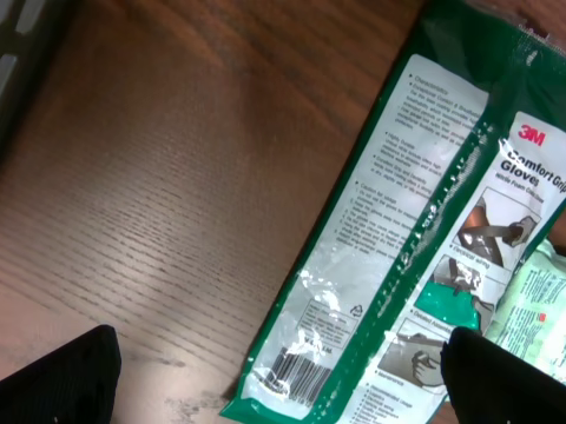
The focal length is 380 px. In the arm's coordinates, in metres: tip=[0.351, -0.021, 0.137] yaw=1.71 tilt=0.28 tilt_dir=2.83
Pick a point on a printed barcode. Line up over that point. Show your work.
Printed barcode: at (297, 377)
Going straight down, the gripper lands at: (247, 219)
Gap right in the picture ≈ 0.031 m
Gap up in the picture ≈ -0.104 m
Picture right, in the arm's axes = (cos(yaw), sin(yaw)) = (cos(1.71), sin(1.71)) = (-0.139, 0.990)
Picture up, in the arm's axes = (-sin(yaw), cos(yaw)) = (-0.990, -0.139)
Move = gap right × picture right + gap up × picture up = 0.031 × (-0.139, 0.990) + (-0.104) × (-0.990, -0.139) = (0.099, 0.045) m
Target = tip + move = (0.351, -0.021) + (0.099, 0.045) = (0.450, 0.024) m
Length of the move = √(0.099² + 0.045²) = 0.109 m
Already lined up (within 0.02 m)? 0.109 ≥ 0.02, so no
